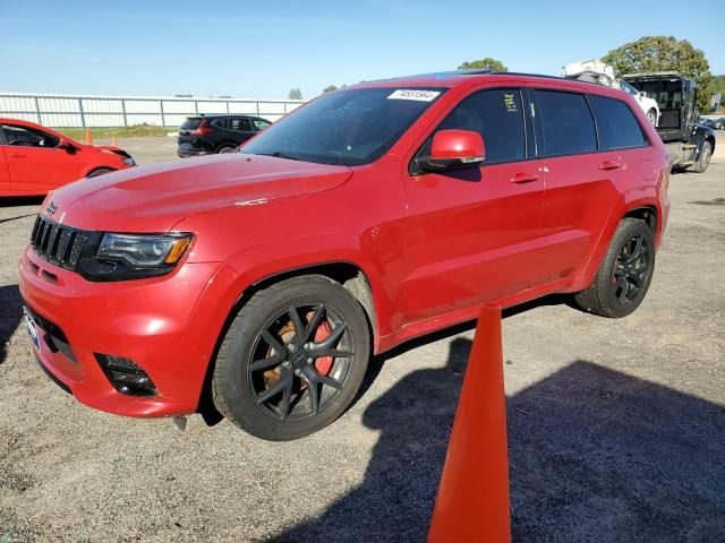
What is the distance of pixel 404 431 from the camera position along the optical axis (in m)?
2.90

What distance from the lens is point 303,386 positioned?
290 centimetres

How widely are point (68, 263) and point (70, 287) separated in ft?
0.52

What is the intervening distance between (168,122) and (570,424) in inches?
1584

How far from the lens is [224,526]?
2.24 metres

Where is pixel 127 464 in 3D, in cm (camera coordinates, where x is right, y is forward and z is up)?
(-108, 263, -89)

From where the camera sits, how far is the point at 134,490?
2449mm

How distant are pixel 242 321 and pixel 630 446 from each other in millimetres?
1966

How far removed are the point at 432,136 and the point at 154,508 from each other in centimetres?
227

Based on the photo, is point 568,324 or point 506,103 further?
point 568,324

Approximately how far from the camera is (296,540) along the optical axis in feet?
7.09

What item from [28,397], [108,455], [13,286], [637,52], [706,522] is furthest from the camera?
[637,52]

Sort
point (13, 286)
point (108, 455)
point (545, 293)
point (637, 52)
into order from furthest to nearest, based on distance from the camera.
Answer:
1. point (637, 52)
2. point (13, 286)
3. point (545, 293)
4. point (108, 455)

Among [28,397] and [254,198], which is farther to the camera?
[28,397]

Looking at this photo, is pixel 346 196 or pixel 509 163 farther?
pixel 509 163

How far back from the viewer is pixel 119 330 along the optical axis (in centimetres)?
238

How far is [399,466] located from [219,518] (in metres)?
0.82

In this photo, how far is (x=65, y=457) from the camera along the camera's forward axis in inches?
106

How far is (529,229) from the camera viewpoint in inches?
143

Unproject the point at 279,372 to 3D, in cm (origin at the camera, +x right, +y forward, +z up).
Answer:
(-40, 277, -49)

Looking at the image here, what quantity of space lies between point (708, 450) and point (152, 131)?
116ft

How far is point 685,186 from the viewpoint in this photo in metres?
13.5

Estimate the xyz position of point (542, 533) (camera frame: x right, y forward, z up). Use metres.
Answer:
(0.69, 2.20, -1.01)
